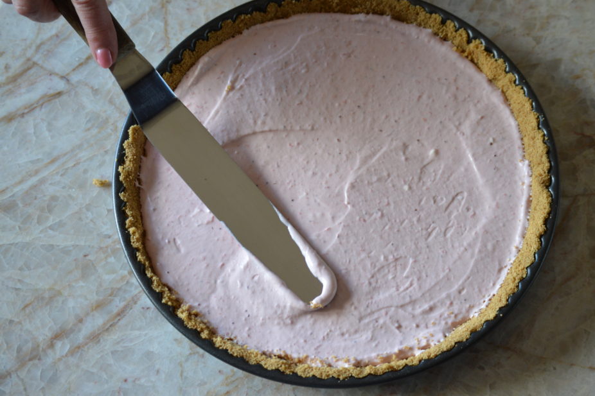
> Verify: width of the graham cracker crust located at (461, 47) > 0.1 m? True or false?
true
> what's the real distance the spatula handle located at (76, 20) to the tart pan located at (372, 377)
I need it in metres. Digits only.
0.273
